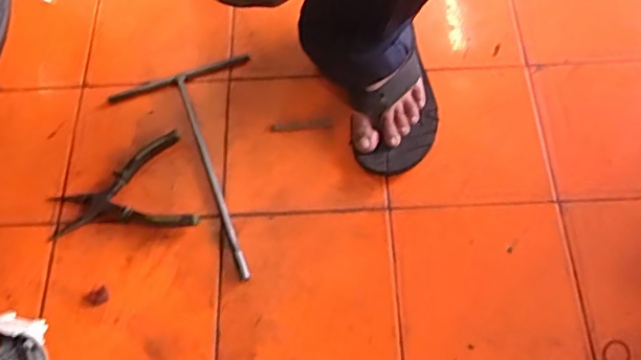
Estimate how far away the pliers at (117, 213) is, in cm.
72.1
